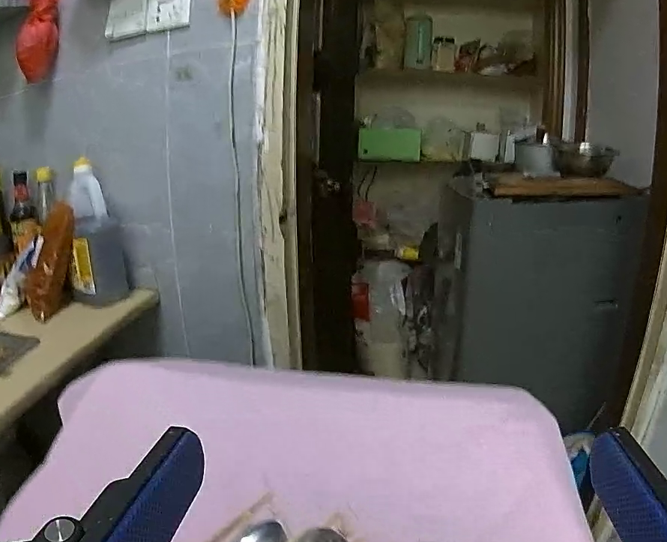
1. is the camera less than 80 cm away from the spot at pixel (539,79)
no
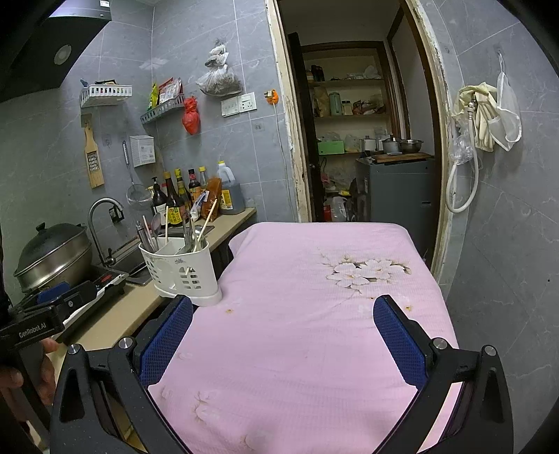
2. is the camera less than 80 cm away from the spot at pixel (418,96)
no
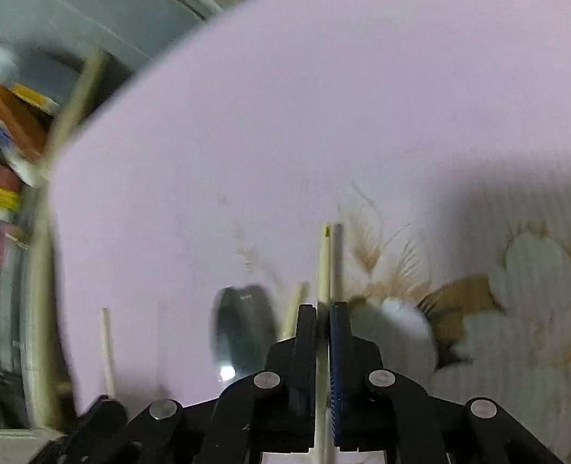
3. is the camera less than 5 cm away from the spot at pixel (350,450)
no
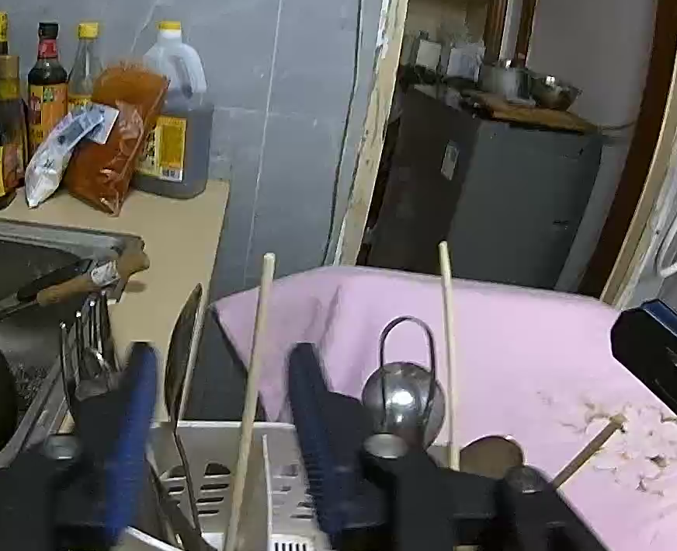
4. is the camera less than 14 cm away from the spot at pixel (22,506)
yes
